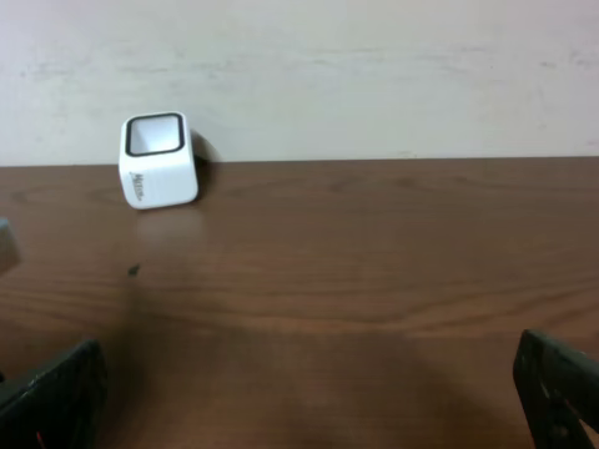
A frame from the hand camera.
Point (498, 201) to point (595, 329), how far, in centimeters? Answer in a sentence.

The direct distance between point (498, 201) and point (595, 329) works out to 20.0 cm.

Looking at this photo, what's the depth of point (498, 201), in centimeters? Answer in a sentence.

The camera sees point (498, 201) at a depth of 47.0 cm.

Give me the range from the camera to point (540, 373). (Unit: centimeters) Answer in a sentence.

Point (540, 373) lies at roughly 8.4 cm from the camera.

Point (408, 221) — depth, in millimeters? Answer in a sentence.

From where the picture was taken, point (408, 221) is about 446 mm away.

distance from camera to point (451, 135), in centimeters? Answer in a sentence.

Measured from the camera, point (451, 135) is 56.1 cm away.

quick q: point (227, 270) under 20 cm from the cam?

No.

